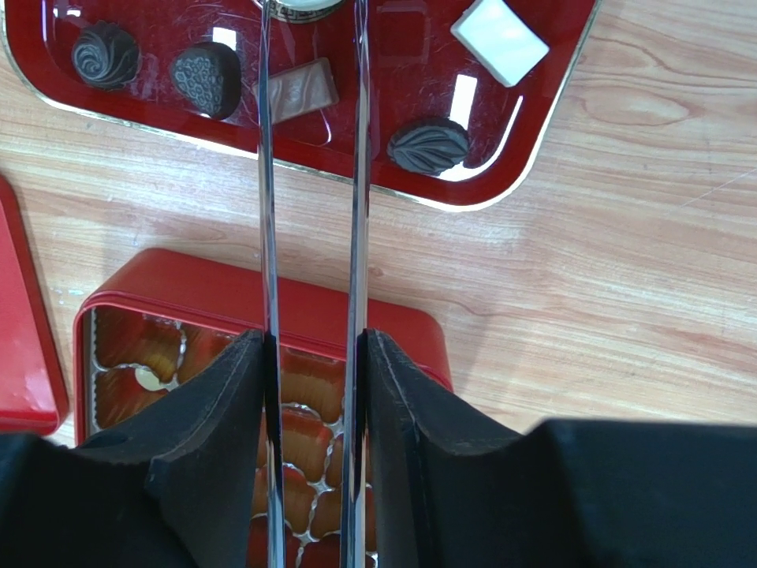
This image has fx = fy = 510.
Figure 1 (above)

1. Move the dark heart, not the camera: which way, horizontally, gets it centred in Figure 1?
right
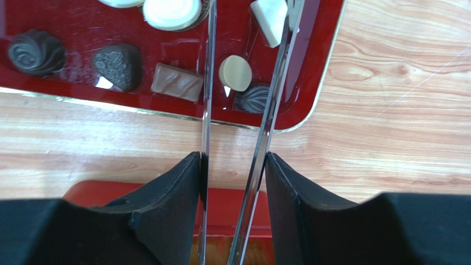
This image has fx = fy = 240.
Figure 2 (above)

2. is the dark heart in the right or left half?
left
